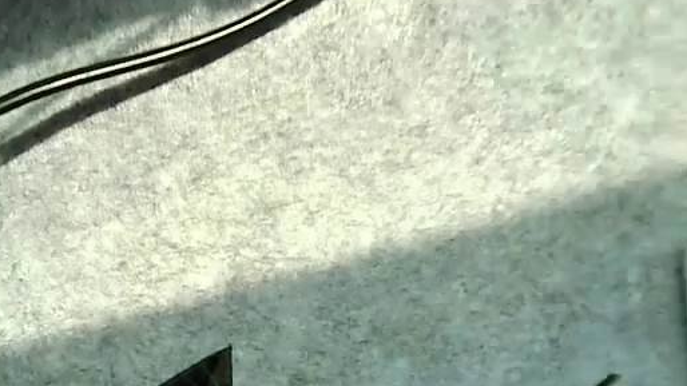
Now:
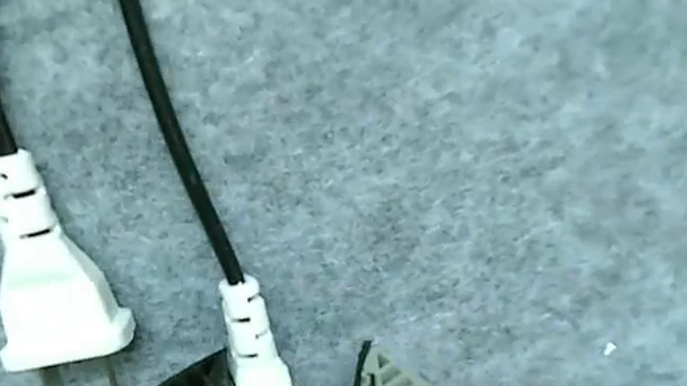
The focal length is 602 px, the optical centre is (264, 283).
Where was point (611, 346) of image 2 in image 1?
out of view
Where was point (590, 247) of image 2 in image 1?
out of view
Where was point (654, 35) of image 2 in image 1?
out of view
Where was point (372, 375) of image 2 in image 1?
on the gripper
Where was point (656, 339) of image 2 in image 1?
out of view
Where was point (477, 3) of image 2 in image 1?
out of view
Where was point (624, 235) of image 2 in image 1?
out of view
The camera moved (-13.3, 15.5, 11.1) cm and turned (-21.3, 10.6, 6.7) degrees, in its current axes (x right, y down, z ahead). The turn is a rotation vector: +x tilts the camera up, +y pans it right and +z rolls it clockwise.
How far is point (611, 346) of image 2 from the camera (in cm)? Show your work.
In image 1: out of view, so can't triangulate
Estimated depth: about 13.6 cm
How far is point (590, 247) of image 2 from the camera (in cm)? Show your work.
In image 1: out of view, so can't triangulate
Estimated depth: about 12.5 cm
